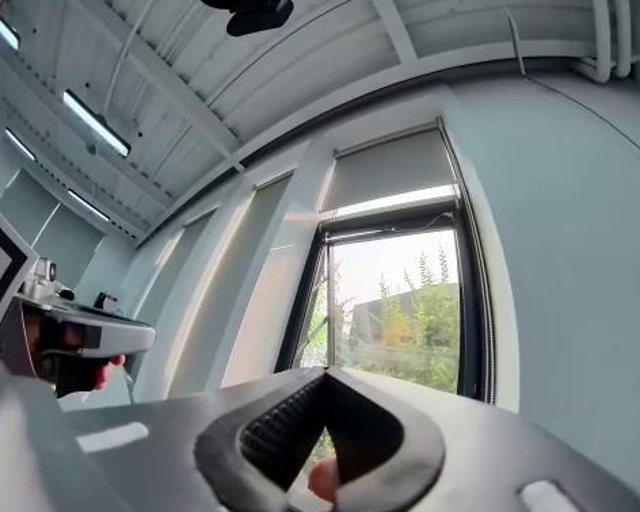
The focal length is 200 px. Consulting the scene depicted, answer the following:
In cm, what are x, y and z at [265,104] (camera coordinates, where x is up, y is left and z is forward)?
(129.9, 47.1, 153.2)

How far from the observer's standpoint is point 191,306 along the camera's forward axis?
128.1 cm

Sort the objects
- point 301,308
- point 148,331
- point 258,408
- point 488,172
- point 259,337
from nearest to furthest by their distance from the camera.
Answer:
point 258,408
point 148,331
point 488,172
point 259,337
point 301,308

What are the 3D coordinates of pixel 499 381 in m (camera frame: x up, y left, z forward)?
(-0.280, -0.408, 0.327)

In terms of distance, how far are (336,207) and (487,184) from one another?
2.436 ft

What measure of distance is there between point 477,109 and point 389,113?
561 millimetres

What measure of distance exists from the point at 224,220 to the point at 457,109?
171.7cm

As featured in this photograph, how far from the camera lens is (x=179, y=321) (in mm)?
1202

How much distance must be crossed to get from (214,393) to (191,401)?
1.0 centimetres

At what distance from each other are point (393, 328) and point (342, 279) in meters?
0.373

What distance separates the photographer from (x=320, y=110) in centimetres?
131.1

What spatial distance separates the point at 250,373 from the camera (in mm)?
660

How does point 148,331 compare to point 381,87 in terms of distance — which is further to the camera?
point 381,87

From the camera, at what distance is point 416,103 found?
1.007 m

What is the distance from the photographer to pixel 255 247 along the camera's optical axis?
1.338m

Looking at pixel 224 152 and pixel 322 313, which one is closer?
pixel 322 313

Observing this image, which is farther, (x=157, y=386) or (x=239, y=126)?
(x=239, y=126)

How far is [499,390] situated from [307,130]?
185.4cm

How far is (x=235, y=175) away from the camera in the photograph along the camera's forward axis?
6.667ft

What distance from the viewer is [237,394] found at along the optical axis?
0.237 ft

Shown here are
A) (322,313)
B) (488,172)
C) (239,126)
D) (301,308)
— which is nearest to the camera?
(488,172)

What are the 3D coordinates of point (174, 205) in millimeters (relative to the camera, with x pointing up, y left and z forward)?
(816, 2273, 2818)

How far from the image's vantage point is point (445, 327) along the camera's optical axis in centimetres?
77.7
